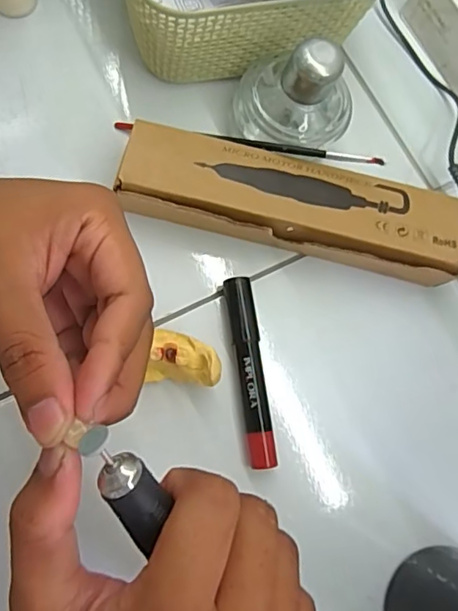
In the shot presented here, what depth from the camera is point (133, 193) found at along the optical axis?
31.0cm

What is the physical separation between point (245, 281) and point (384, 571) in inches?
6.91

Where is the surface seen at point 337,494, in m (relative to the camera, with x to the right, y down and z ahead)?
(0.061, 0.106, 0.336)

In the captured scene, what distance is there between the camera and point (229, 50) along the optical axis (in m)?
0.328

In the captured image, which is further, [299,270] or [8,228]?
[299,270]

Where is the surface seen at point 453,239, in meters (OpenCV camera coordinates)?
(0.133, -0.042, 0.333)

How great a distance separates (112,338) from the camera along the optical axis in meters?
0.187

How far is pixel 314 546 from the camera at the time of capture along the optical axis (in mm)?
327

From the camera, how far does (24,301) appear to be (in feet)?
0.600

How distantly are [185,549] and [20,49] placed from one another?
342 millimetres

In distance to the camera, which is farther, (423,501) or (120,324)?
(423,501)

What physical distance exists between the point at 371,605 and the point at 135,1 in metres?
0.366

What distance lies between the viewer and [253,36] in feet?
1.050

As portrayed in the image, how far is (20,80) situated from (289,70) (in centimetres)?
19.0

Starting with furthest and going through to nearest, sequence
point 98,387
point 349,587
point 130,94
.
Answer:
point 130,94 → point 349,587 → point 98,387

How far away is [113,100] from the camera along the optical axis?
36.0 cm

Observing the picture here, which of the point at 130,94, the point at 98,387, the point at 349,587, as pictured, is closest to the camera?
the point at 98,387

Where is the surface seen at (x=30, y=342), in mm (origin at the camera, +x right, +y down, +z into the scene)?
(-68, 12, 180)

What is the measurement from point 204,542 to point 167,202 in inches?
7.49

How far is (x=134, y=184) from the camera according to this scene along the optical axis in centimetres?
30.6

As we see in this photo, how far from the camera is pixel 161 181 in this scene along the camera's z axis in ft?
1.012

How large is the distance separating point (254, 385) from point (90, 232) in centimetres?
16.0

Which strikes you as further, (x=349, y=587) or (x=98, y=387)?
(x=349, y=587)
